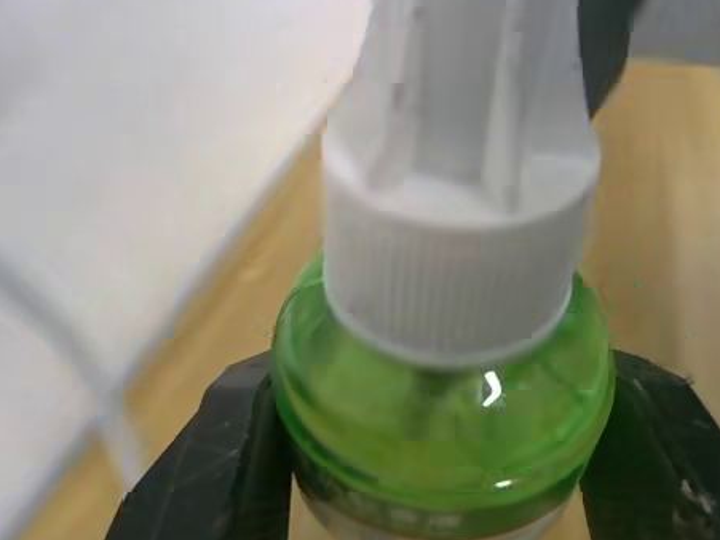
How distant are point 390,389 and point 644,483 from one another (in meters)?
0.030

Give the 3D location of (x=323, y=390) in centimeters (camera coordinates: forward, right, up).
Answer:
(6.6, -0.4, -1.3)

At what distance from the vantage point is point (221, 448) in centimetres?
6.4

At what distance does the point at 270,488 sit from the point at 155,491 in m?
0.013

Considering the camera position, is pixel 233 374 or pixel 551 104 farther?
pixel 233 374

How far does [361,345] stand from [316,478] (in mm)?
17

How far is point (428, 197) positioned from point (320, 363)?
2.2 cm

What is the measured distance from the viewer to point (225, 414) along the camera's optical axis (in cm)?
6.9

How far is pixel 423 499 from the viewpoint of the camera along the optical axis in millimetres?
64

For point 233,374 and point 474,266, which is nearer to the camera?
point 474,266

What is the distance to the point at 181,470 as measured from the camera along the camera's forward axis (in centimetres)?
6.2

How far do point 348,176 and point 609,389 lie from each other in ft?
0.128

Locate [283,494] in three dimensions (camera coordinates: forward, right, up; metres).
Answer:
(0.074, -0.009, -0.027)

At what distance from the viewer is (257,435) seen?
0.218 feet

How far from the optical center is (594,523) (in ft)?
0.253

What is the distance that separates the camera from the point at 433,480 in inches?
2.48

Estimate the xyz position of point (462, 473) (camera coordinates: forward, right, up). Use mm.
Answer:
(63, 10, -21)

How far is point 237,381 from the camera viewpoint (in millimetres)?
75

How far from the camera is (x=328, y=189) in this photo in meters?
0.060
